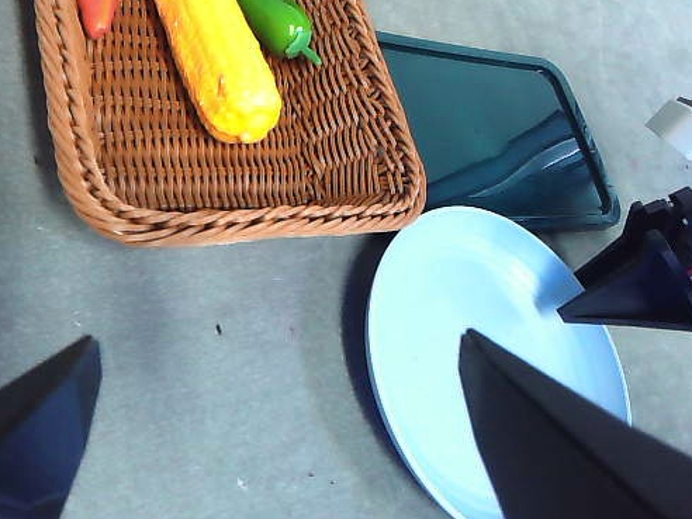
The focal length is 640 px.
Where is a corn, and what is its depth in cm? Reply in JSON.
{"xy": [229, 79], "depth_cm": 32.8}
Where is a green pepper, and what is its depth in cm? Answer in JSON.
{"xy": [282, 26], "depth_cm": 38.2}
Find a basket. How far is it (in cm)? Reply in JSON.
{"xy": [148, 177], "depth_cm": 33.4}
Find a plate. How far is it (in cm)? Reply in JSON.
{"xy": [463, 269], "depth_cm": 42.7}
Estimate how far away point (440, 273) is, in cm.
41.4
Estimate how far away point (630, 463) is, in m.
0.08
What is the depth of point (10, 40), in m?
0.35
